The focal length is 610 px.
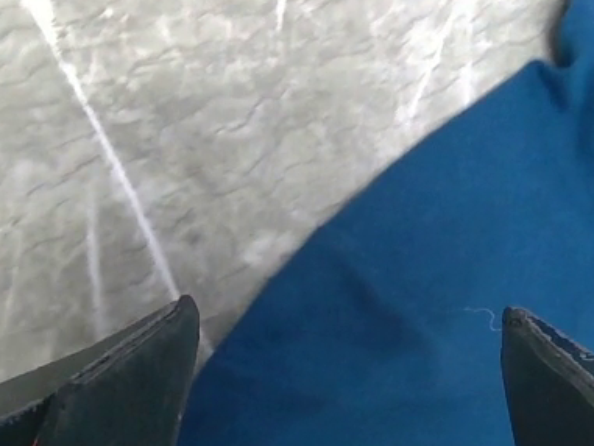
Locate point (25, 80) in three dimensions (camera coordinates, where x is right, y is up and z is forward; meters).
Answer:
(-0.066, 0.035, 0.160)

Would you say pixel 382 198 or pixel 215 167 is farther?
pixel 382 198

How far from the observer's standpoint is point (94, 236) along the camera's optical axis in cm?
16.5

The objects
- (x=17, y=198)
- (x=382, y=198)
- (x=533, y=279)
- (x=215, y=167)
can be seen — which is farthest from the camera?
(x=533, y=279)

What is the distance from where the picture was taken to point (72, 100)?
0.165 meters

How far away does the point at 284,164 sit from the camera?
188 millimetres

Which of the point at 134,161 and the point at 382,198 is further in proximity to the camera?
the point at 382,198

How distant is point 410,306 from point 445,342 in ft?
0.064

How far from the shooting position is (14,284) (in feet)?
0.515

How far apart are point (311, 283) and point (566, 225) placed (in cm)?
11.5

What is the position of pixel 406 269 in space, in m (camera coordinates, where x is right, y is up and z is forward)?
(0.036, -0.015, 0.199)

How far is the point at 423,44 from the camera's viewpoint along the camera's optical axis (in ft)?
0.696

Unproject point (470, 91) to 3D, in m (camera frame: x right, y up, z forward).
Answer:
(0.064, 0.048, 0.220)

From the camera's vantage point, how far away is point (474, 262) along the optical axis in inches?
8.35

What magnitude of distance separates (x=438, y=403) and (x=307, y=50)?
4.88 inches

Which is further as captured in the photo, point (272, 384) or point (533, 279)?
point (533, 279)

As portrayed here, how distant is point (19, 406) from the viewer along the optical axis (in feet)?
0.284

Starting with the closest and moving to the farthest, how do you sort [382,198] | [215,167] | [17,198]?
[17,198] → [215,167] → [382,198]

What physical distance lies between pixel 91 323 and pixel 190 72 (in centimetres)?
7.3

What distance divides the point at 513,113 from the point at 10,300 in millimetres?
177

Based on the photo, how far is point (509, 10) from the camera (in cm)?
23.0

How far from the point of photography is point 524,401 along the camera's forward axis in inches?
4.69

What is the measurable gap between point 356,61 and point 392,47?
0.016m
